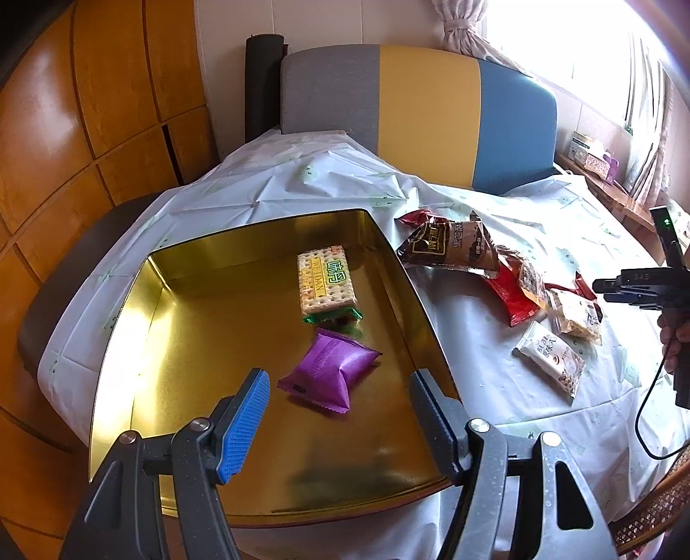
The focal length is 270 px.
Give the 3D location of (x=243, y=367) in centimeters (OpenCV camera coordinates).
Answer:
(-8.4, 5.9, 21.8)

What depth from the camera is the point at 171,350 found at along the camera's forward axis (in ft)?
0.759

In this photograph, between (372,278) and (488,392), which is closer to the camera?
(488,392)

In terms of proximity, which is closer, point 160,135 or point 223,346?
point 223,346

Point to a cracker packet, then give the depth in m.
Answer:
[326,280], 0.246 m

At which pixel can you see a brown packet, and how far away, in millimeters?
[453, 245], 265 millimeters

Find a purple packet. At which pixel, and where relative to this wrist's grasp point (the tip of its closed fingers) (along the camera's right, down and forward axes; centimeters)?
[333,371], offset (-0.3, 1.3, 4.3)

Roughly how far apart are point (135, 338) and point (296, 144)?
64.1cm

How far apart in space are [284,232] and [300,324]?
11.2cm

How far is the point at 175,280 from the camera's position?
0.970ft

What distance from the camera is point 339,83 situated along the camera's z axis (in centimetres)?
72.2

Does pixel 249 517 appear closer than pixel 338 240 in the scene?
Yes

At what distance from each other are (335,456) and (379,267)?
0.194 m

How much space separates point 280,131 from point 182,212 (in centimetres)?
66.2

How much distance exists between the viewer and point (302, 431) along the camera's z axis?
0.180 meters

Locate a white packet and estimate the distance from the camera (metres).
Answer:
(549,358), 0.192 metres

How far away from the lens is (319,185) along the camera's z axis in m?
0.428

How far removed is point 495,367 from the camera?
0.667 feet

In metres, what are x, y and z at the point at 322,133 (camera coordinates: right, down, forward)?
(-0.053, -0.566, 0.767)

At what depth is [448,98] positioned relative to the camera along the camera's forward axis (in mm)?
677

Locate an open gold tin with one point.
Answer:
(129, 303)

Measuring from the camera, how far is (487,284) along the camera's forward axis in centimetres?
25.4
